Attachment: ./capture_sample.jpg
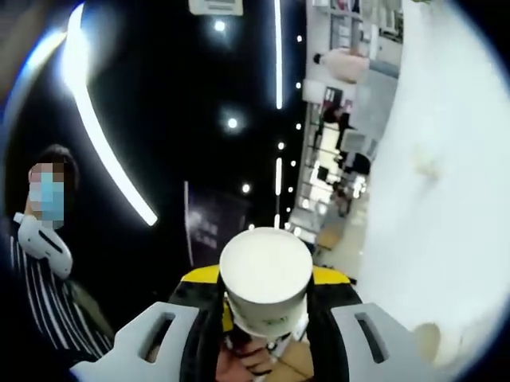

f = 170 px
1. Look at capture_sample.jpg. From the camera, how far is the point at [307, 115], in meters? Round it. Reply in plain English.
It's roughly 5.1 meters from the lens.
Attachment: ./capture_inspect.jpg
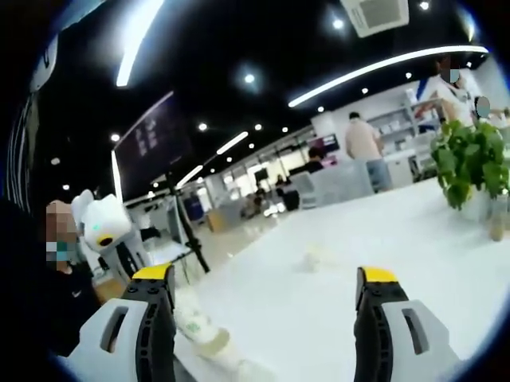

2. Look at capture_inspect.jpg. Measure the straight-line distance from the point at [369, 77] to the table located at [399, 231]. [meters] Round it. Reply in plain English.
Straight line: 4.6 meters.
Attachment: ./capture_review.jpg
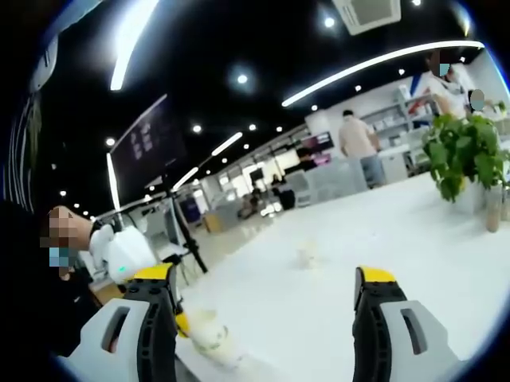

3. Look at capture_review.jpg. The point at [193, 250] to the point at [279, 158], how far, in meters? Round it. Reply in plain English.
~5.0 meters
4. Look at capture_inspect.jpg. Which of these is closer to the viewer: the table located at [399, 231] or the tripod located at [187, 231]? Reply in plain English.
the table
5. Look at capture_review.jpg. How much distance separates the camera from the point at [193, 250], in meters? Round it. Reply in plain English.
It's 0.8 meters away.
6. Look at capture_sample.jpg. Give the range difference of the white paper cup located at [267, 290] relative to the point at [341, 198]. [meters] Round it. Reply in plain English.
Looks like -4.7 meters.
